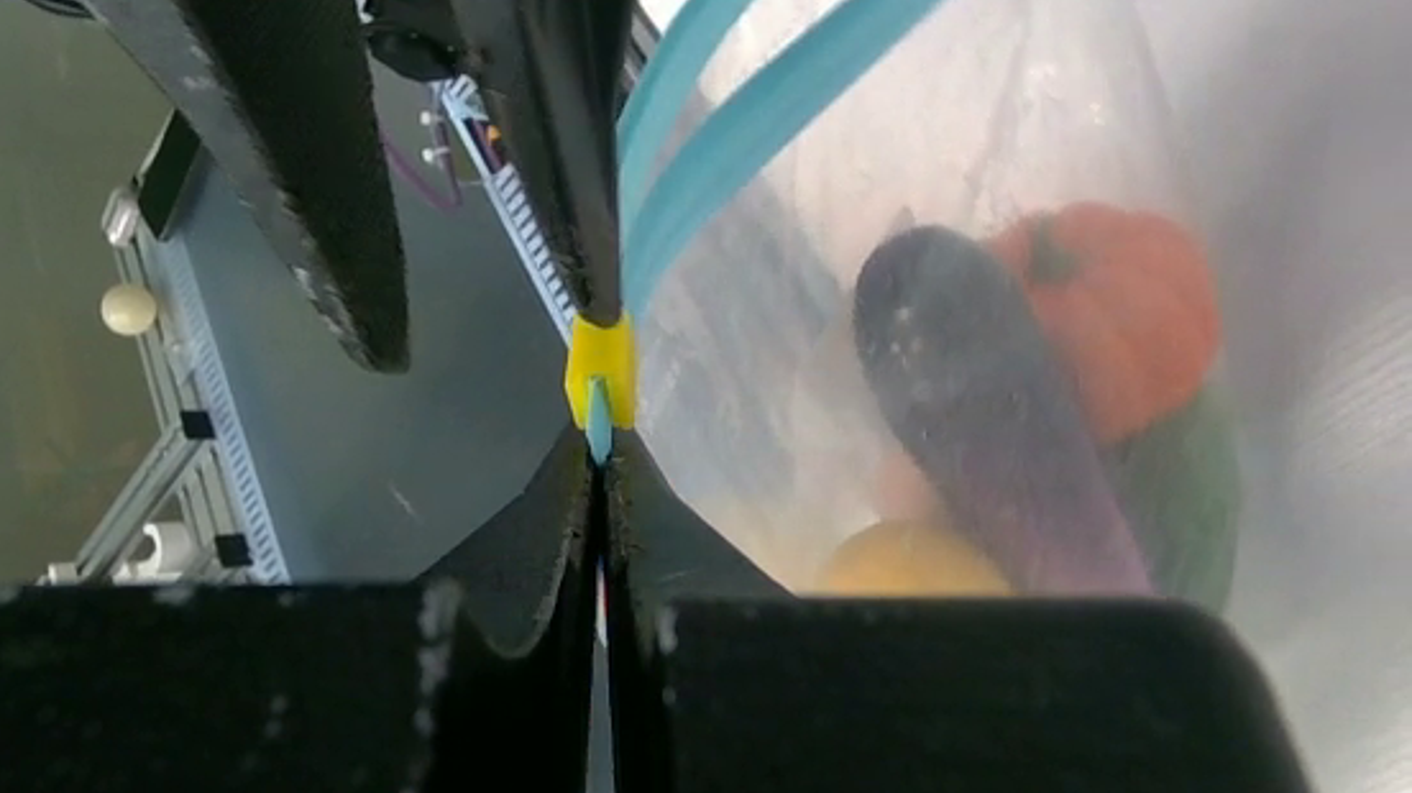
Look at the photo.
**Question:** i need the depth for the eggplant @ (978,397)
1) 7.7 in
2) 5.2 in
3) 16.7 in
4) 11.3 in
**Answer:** 3) 16.7 in

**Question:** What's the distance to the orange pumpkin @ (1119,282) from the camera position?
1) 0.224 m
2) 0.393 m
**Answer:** 2) 0.393 m

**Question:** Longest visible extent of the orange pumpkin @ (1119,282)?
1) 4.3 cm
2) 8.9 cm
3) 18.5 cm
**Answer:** 2) 8.9 cm

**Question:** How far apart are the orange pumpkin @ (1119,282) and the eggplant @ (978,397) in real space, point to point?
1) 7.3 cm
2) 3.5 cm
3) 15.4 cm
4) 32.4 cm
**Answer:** 1) 7.3 cm

